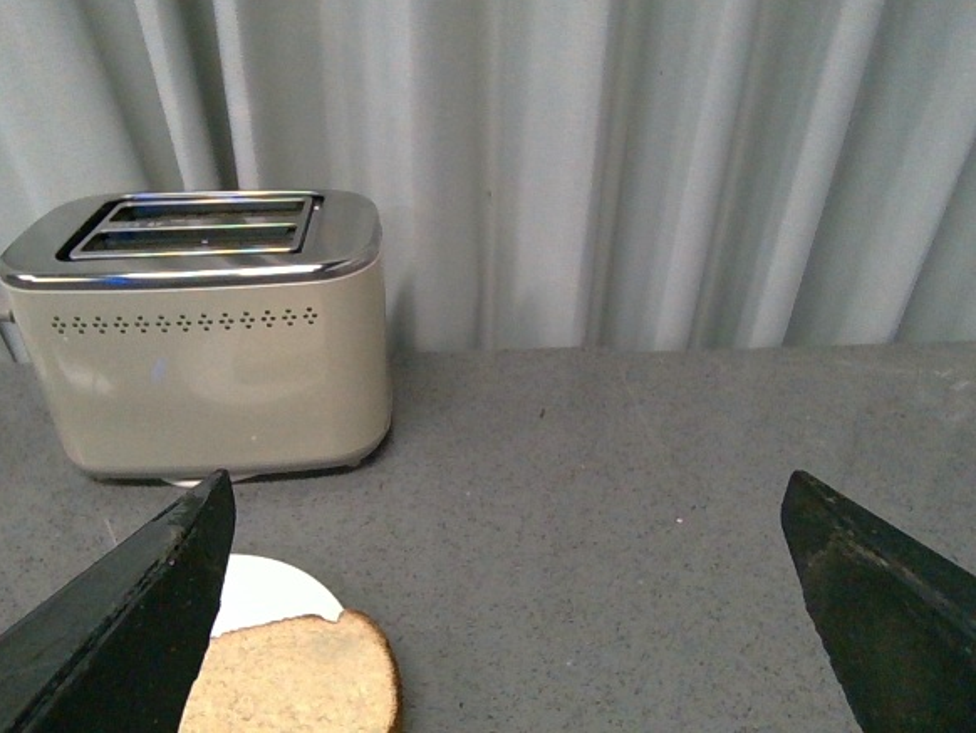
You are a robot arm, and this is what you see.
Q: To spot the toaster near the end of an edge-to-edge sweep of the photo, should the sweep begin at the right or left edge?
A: Right.
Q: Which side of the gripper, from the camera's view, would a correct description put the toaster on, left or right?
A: Left.
